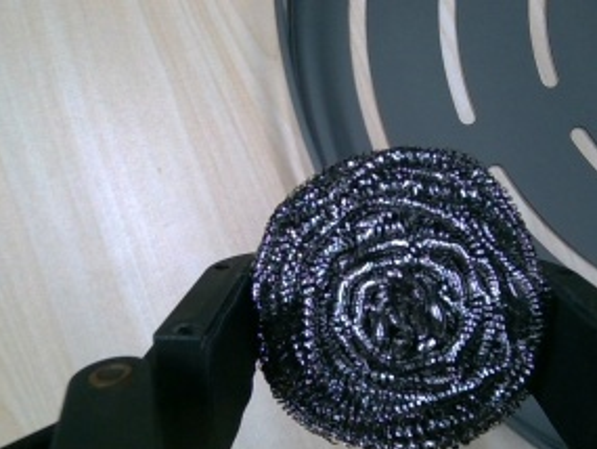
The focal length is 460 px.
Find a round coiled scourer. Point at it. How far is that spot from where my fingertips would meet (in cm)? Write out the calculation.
Where the fingertips would meet: pixel (376, 278), depth: about 11.2 cm
Round coiled scourer: pixel (401, 290), depth: about 7.0 cm
Forward = object depth - fingertip depth = 7.0 - 11.2 = -4.2 cm
Right of the fingertips: about 0.0 cm
Down from the fingertips: about -0.1 cm
Straight-line distance = sqrt(forward^2 + right^2 + down^2) = sqrt((-4.2)^2 + 0.0^2 + (-0.1)^2) = 4.2 cm
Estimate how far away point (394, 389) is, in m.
0.073
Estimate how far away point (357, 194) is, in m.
0.072
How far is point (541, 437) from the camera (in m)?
0.186
